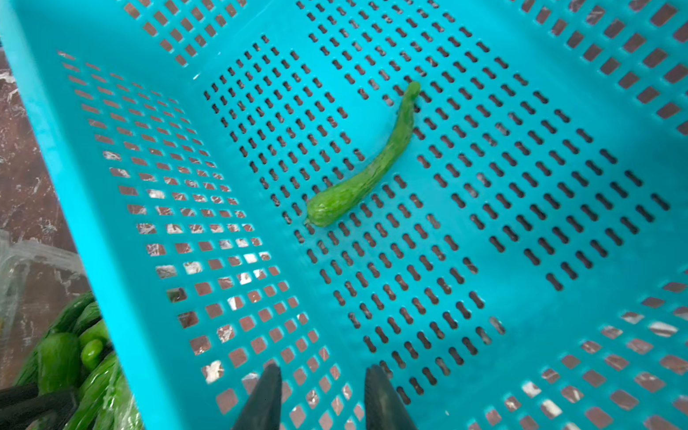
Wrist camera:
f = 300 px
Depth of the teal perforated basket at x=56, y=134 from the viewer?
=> That's 10.9 cm.
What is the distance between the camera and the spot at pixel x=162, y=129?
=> 17.7 cm, roughly.
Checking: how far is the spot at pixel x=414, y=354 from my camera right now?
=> Looks like 17.9 cm.
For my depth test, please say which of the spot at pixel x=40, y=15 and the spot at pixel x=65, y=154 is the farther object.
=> The spot at pixel x=40, y=15, it's more distant.
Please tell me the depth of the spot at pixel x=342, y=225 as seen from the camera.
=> Estimated at 19.9 cm.
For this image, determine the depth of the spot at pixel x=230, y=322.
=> It's about 12.0 cm away.
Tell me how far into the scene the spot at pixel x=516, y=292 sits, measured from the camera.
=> It's 17.4 cm away.
